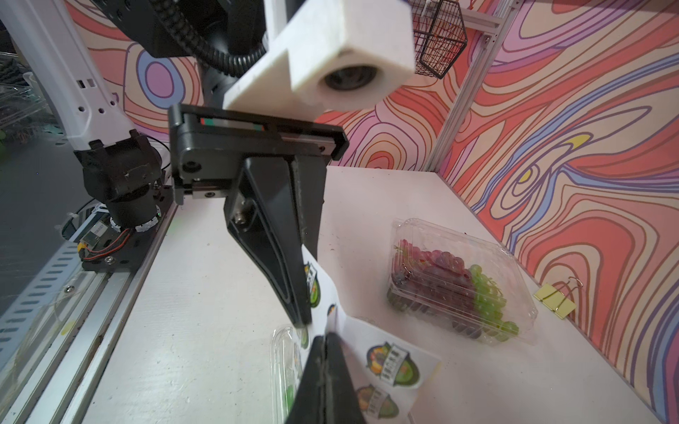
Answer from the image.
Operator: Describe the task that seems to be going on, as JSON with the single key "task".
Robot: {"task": "handling a white sheet printed with colourful labels using robot grippers"}
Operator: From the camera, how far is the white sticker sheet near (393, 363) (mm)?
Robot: Approx. 92 millimeters
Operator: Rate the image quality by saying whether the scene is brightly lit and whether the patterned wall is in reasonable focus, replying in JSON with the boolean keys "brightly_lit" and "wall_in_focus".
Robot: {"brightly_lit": true, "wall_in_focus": true}
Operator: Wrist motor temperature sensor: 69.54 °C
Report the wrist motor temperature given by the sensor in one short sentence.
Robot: The wrist motor temperature is 69.54 °C.
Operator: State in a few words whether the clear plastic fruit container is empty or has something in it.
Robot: Has fruit in it
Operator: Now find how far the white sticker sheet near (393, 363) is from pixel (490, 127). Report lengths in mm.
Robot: Approx. 743 millimeters
